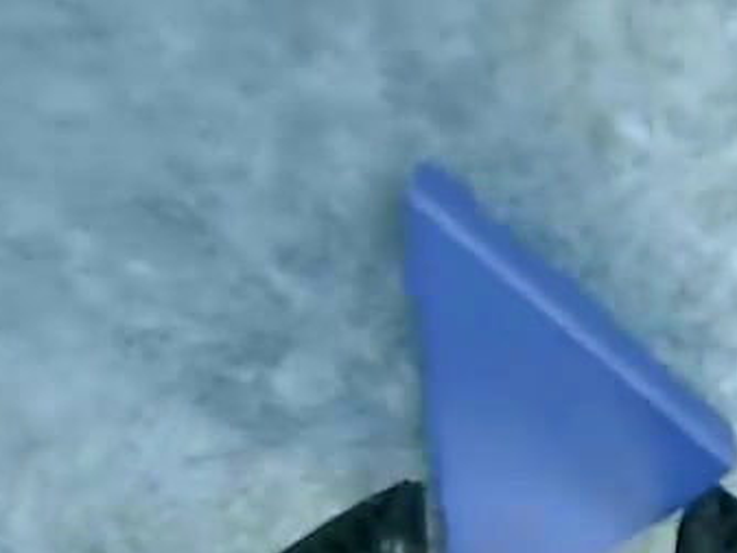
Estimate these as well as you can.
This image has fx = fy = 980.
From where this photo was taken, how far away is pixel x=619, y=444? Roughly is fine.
11 cm
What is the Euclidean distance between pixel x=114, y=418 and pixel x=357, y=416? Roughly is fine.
3 cm
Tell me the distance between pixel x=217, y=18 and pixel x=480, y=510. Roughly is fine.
6 cm
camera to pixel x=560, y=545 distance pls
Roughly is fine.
11 cm
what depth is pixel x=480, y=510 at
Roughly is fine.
11 cm
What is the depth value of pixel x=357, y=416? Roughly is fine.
12 cm
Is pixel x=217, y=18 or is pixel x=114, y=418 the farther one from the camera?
pixel x=114, y=418
